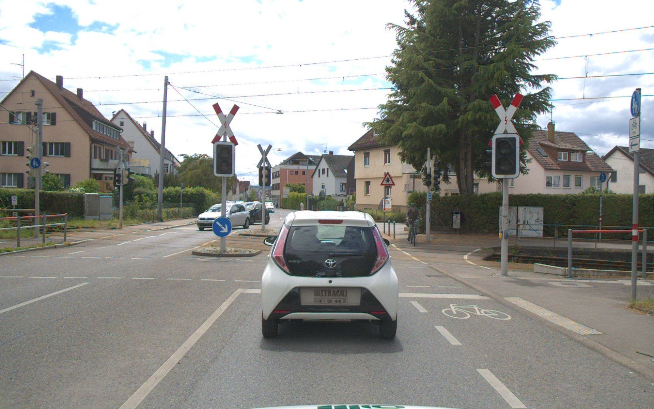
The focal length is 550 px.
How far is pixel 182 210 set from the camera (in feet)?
148

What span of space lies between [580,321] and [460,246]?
1552cm

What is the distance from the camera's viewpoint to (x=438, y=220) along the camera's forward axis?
1106 inches

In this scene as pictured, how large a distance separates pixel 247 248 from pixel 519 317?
13.7m

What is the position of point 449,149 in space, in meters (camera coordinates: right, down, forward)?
(6.17, -2.58, 28.92)

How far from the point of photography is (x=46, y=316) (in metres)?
7.56

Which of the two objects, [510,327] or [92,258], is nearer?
[510,327]

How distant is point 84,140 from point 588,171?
5272 cm

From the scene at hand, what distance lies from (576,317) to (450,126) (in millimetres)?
18659

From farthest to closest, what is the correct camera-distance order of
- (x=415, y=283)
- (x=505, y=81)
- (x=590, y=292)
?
(x=505, y=81) > (x=415, y=283) > (x=590, y=292)

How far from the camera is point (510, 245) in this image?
74.5 feet

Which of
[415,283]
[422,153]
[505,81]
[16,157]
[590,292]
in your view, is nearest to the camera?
[590,292]

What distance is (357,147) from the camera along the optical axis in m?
56.5

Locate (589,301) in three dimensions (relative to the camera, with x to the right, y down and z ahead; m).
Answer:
(4.27, 1.59, 9.14)

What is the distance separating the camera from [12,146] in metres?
55.0

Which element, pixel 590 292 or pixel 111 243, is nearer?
pixel 590 292

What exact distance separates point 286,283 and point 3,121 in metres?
55.8

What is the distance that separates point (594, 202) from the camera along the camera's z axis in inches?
989

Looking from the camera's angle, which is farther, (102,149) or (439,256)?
(102,149)

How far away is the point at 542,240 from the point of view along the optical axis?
24513 millimetres

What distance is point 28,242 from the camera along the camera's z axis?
19.9m

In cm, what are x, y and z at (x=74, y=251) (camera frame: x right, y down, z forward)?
(-828, 154, 1767)

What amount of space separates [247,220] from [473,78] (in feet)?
51.6
